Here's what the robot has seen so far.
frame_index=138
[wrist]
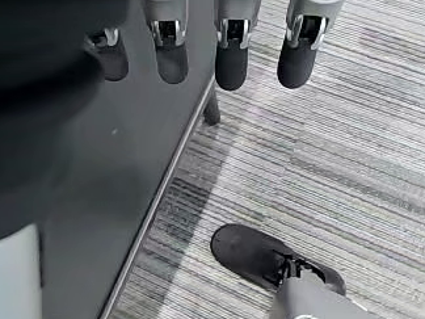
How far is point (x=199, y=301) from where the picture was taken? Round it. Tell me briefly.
About 56 cm from the camera.

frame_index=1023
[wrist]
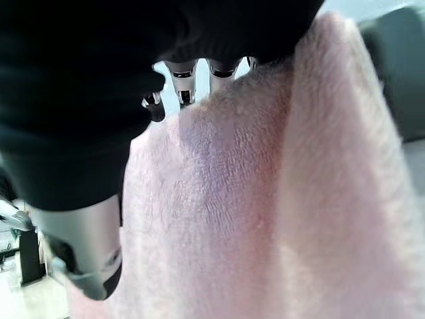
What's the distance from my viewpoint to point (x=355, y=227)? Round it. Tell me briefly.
Estimated at 10 cm.

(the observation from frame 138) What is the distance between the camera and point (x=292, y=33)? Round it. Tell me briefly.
I'd say 16 cm.

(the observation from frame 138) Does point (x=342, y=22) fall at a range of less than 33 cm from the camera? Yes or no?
No.

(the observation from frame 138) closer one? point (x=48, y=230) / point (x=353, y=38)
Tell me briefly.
Point (x=48, y=230) is closer to the camera.

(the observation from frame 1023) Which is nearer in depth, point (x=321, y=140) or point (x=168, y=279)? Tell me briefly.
Point (x=321, y=140) sits closer.

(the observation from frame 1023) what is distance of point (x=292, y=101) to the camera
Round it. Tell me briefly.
11 cm, roughly.

